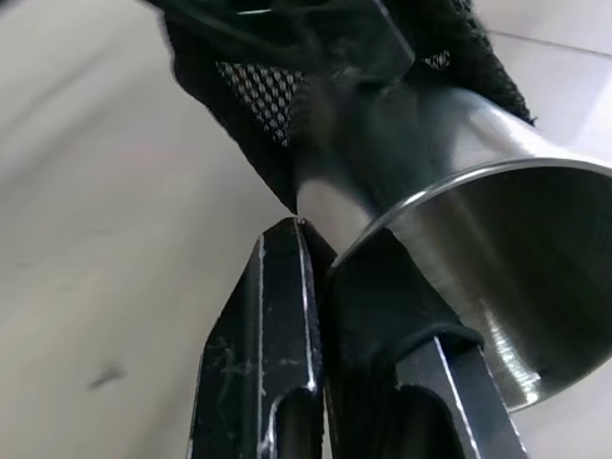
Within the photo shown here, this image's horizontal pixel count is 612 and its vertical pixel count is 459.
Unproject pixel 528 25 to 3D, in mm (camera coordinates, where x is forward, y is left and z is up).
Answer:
(235, -104, 95)

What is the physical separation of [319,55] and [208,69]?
0.038m

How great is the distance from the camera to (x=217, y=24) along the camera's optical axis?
76 mm

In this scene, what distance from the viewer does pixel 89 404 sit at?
12.1 centimetres

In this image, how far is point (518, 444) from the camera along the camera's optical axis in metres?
0.058

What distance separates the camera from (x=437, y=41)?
3.53 inches

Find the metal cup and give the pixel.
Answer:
[521, 243]

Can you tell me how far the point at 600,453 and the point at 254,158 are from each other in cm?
9.9

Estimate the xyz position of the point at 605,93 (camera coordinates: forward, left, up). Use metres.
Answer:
(0.204, -0.119, 0.055)

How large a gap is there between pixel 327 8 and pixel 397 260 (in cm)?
4.1

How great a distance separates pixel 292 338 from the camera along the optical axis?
0.062 metres

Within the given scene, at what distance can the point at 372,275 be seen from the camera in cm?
6.9

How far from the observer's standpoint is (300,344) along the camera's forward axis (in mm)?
61

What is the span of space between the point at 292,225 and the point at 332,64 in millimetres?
28

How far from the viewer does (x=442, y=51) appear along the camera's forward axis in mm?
92
